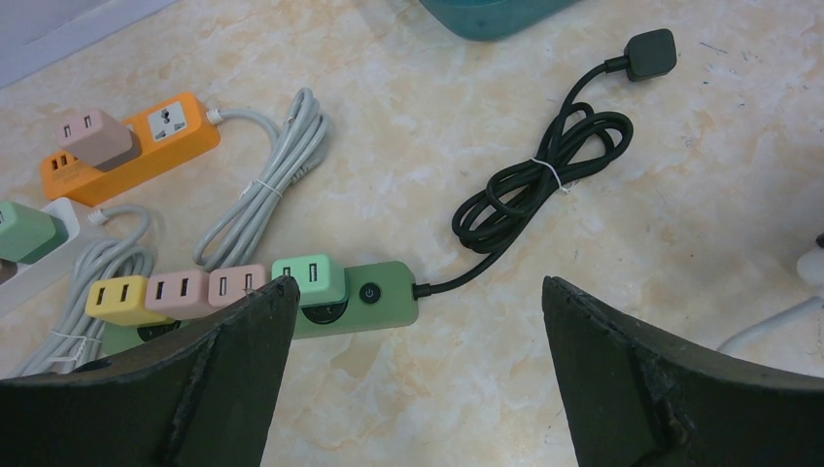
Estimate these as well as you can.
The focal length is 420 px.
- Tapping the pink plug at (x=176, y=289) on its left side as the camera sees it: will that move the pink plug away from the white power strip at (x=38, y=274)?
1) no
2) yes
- 2
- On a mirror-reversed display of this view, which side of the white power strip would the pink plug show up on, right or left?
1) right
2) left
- 2
